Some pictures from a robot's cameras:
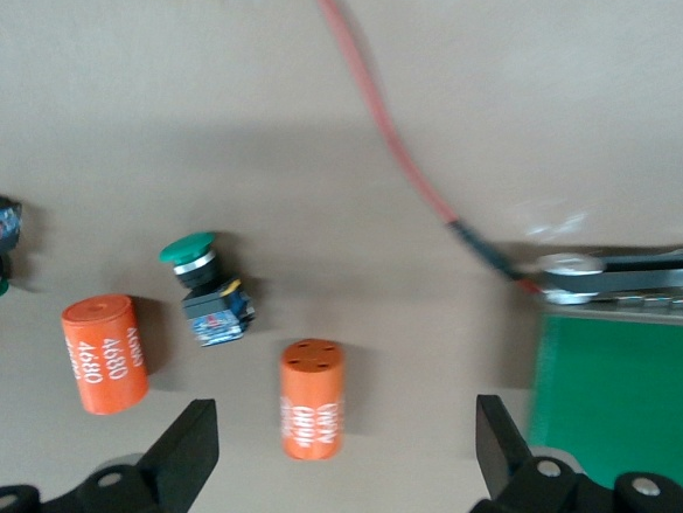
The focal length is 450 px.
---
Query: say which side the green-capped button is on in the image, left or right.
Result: Left.
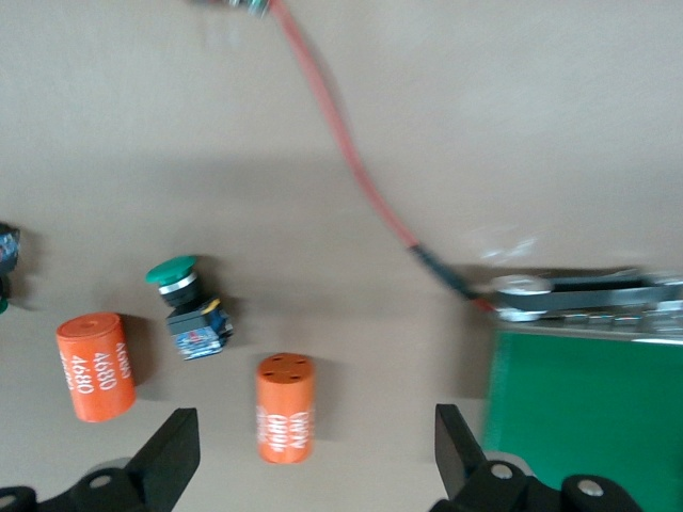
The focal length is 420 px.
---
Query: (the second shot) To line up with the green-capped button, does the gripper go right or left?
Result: Left.
